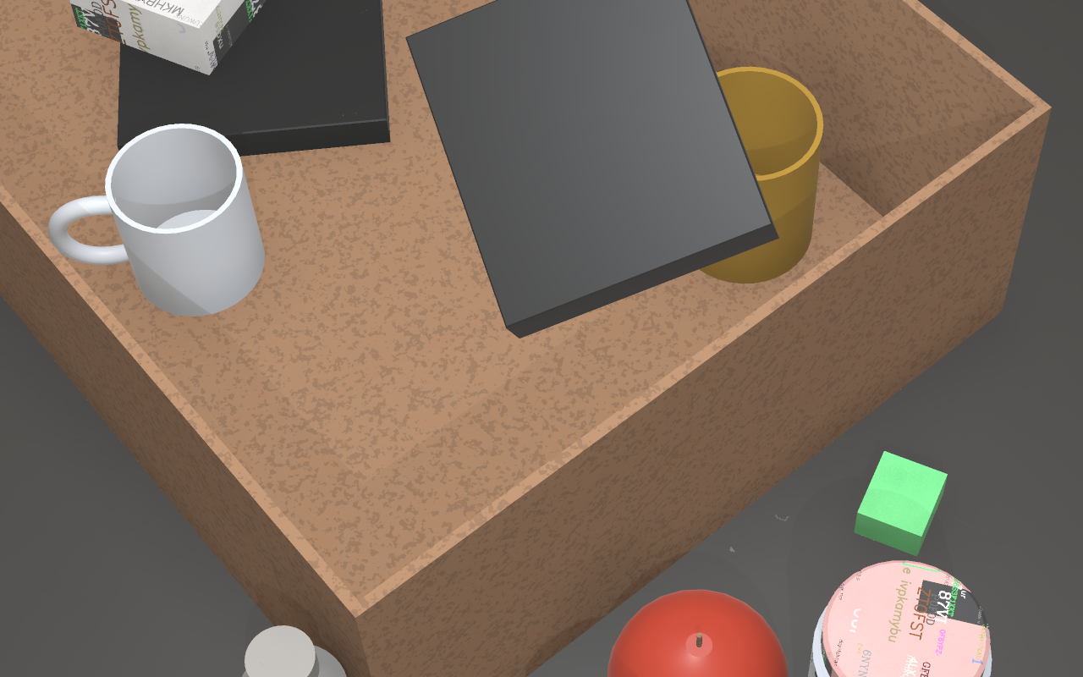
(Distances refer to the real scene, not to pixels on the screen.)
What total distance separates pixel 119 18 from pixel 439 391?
29.2cm

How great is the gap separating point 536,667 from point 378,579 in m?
0.09

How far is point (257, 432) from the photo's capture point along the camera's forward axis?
1.11 metres

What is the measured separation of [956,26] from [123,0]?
0.47 m

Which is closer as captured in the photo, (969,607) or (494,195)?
(969,607)

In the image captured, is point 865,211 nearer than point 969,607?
No

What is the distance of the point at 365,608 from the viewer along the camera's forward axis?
2.836 feet

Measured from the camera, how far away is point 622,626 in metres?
1.04

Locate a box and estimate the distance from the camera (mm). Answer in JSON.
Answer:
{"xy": [588, 150], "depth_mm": 1054}

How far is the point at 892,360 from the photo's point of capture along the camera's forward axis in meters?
1.07

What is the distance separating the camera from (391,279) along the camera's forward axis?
1.16 meters

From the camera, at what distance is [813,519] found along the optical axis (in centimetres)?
106.9

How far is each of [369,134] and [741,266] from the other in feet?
0.74

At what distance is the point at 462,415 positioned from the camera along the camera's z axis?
1.11 meters

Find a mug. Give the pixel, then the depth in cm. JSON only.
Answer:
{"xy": [175, 196], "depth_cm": 116.8}

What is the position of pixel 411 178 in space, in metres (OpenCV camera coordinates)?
(-0.072, -0.089, 1.192)

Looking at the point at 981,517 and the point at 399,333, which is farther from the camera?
the point at 399,333

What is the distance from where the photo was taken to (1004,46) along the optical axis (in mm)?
1229

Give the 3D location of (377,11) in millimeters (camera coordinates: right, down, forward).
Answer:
(-94, -188, 1233)
